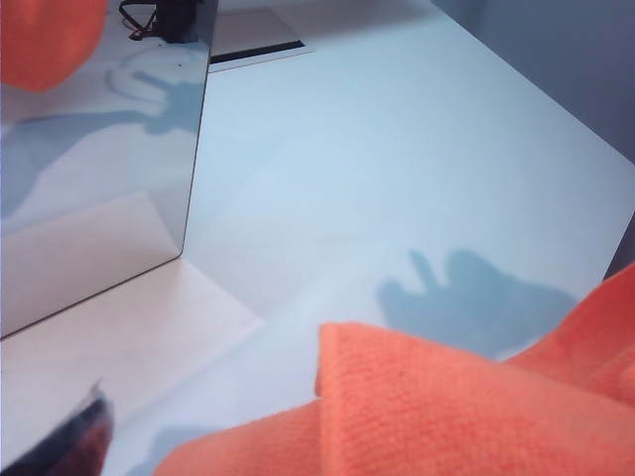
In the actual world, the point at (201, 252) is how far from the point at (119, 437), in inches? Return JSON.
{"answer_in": 13.1}

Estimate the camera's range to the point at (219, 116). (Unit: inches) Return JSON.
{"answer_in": 21.1}

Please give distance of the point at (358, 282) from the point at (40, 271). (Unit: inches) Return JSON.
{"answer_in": 11.0}

